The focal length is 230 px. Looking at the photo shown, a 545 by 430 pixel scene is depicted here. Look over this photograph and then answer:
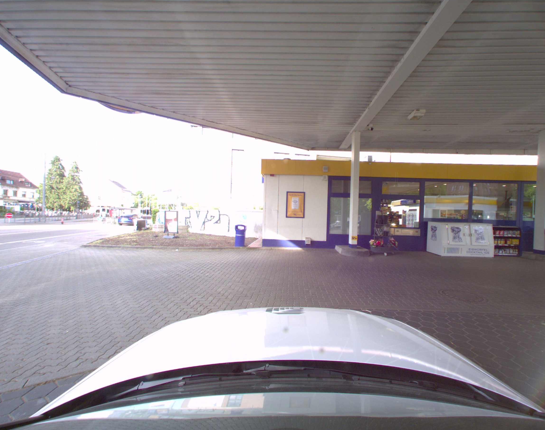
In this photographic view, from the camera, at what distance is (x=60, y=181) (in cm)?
6588

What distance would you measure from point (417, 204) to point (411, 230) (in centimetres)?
131

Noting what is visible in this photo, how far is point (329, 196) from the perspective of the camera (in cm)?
924

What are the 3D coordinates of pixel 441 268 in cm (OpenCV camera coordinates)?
(479, 149, 630)

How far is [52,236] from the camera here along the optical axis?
16846 mm

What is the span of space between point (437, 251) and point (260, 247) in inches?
262

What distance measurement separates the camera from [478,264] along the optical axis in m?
6.86

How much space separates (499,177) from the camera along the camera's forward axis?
8672mm

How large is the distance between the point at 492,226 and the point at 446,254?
6.52ft

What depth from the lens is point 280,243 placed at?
9.40m

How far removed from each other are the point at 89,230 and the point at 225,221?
15.9m

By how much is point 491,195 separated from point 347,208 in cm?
1110

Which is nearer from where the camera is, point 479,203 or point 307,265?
point 307,265

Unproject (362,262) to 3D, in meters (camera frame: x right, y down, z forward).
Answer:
(2.72, 1.42, 6.80)

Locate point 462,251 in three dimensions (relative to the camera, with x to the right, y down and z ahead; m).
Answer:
(6.80, 1.30, 7.94)

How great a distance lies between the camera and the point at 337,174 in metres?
9.15

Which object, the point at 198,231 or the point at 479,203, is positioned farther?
the point at 198,231

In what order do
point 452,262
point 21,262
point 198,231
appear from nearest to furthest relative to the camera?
point 452,262, point 21,262, point 198,231

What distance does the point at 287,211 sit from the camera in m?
9.34

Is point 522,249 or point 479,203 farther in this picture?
point 479,203

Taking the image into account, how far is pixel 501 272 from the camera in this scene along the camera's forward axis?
597 cm

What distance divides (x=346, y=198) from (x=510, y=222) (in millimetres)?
6491

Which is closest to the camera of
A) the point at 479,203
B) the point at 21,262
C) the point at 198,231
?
the point at 21,262
